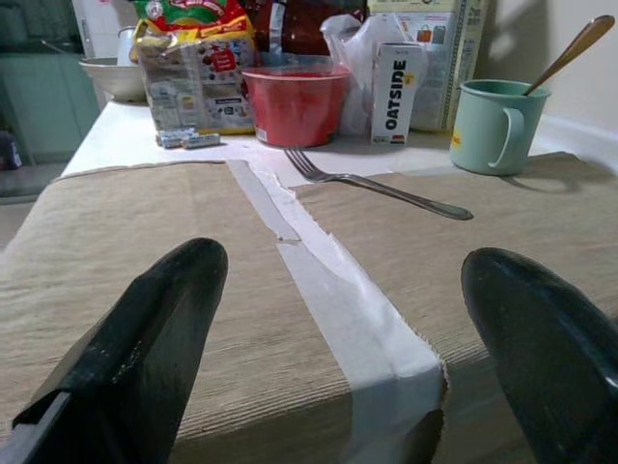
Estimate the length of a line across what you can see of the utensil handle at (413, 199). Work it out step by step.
True size: about 12.7 cm
Endpoints: (342, 177), (471, 218)
Size in the image = sqrt((471 - 342)^2 + (218 - 177)^2) = 135 px
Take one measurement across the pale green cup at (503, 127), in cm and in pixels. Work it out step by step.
True size: about 7.6 cm
Endpoints: (455, 120), (534, 133)
Size in the image = sqrt((534 - 455)^2 + (133 - 120)^2) = 80 px
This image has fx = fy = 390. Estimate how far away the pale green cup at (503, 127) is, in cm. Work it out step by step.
Distance from the camera = focal length * true size / size in the image = 390 * 7.6 / 80 = 37.0 cm
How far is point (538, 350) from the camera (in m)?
0.073
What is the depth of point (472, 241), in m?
0.286
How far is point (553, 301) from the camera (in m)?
0.071
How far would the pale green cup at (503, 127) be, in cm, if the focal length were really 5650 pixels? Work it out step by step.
Distance from the camera = focal length * true size / size in the image = 5650 * 7.6 / 80 = 536.8 cm
